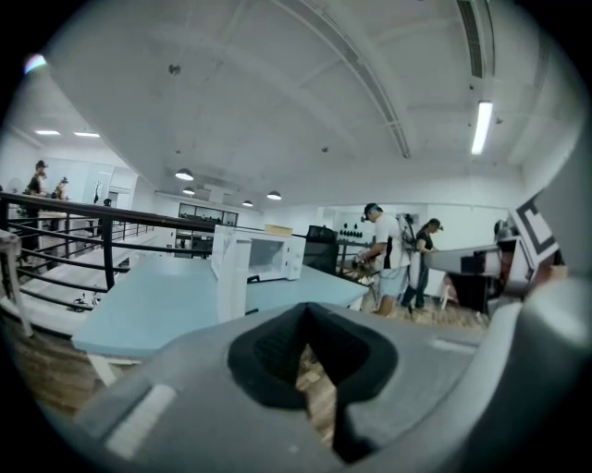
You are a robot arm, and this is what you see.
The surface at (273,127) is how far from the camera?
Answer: Approximately 2.92 meters.
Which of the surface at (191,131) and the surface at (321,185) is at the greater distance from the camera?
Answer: The surface at (321,185).
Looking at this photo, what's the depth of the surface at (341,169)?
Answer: Approximately 4.27 meters.
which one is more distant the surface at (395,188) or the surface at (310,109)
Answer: The surface at (395,188).
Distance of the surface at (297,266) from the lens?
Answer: Approximately 0.90 meters.
